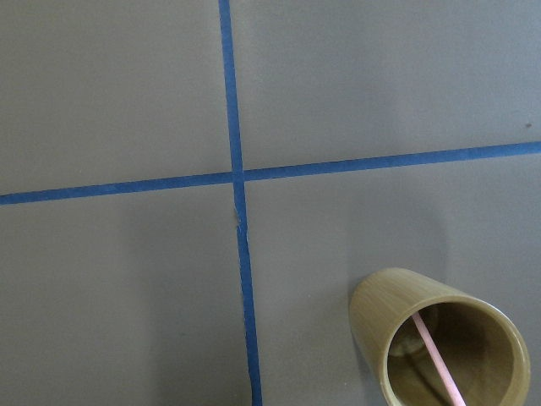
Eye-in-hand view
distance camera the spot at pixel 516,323 34.0 centimeters from the camera.
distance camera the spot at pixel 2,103 37.4 centimeters from the camera.
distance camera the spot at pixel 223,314 35.6 centimeters from the camera.
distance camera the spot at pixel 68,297 36.4 centimeters from the camera.
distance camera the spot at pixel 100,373 36.0 centimeters from the camera.
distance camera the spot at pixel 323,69 35.8 centimeters from the camera.
